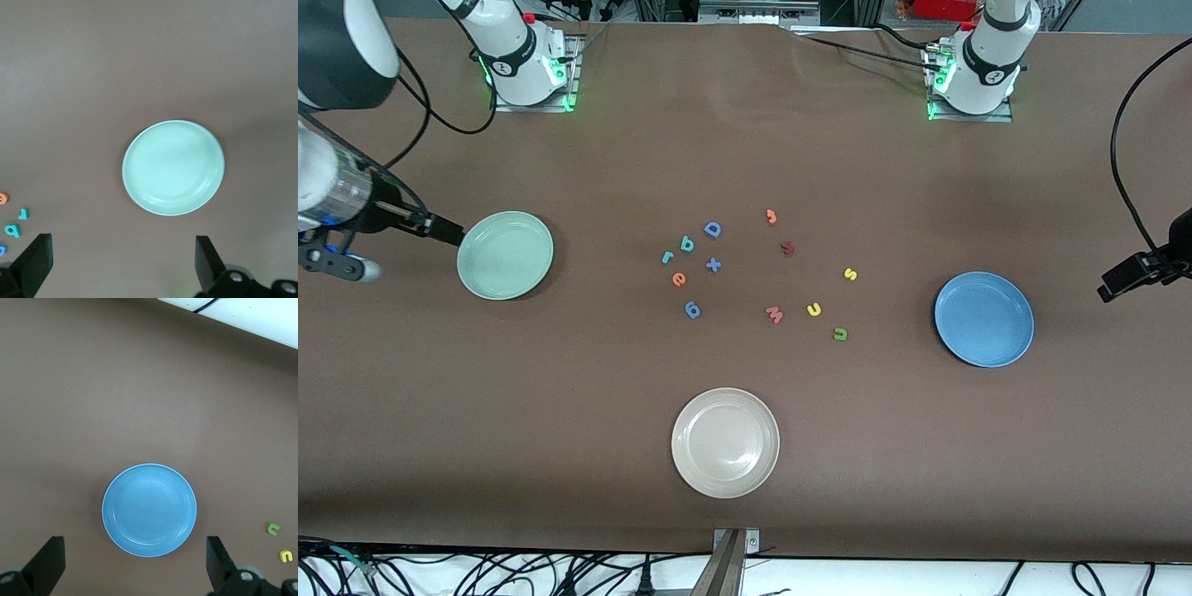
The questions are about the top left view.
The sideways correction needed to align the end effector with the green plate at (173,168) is 7.8 centimeters to the right.
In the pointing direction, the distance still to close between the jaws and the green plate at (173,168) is 33.0 centimeters.
